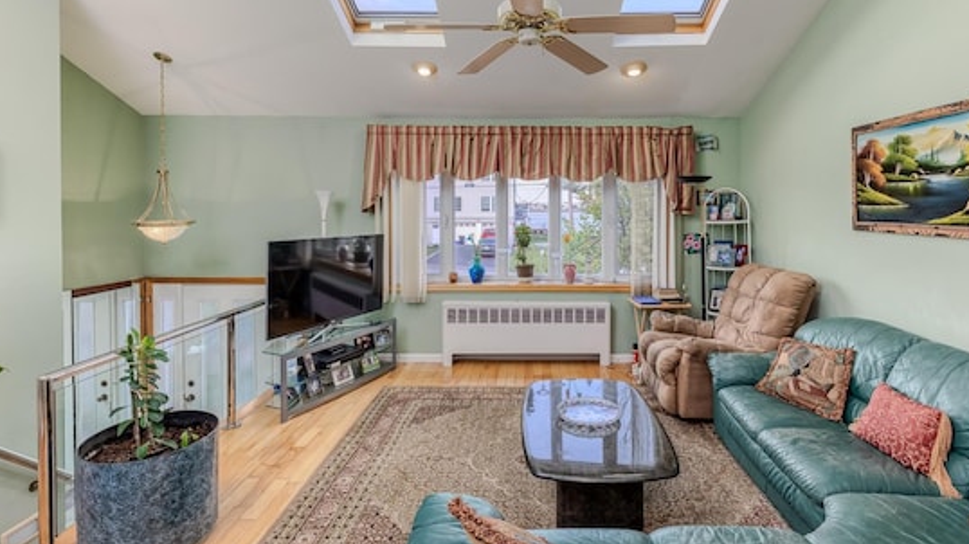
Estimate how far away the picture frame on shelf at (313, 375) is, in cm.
368.5
